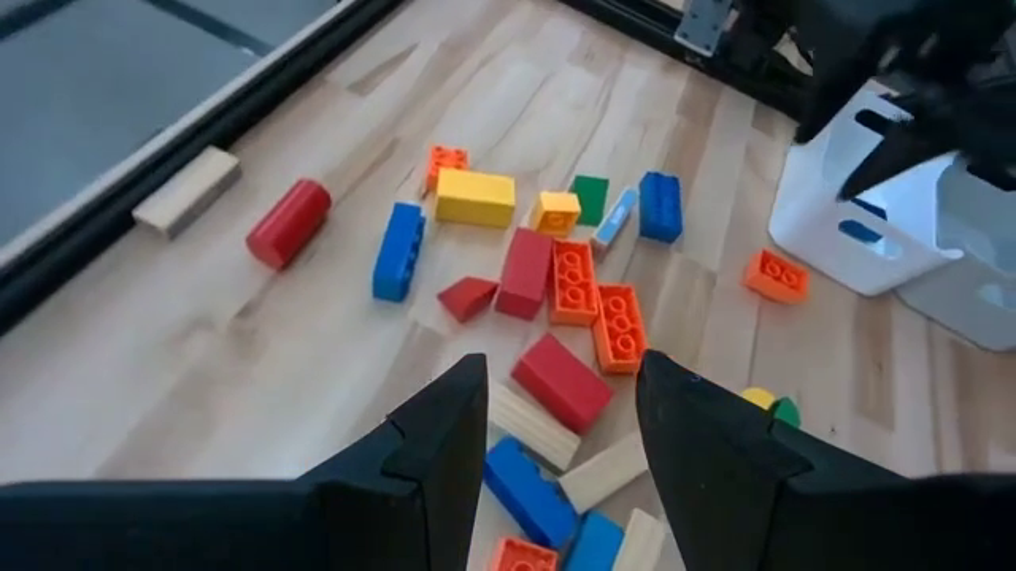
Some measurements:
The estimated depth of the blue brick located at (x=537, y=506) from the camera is 29.0 cm.
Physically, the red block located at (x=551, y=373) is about 6.1 cm in length.
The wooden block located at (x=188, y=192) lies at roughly 35.3 cm from the camera.
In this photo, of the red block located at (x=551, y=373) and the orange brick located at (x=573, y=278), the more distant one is the orange brick.
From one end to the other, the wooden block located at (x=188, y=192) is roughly 7.6 cm.
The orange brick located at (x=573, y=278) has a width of 3.3 cm.
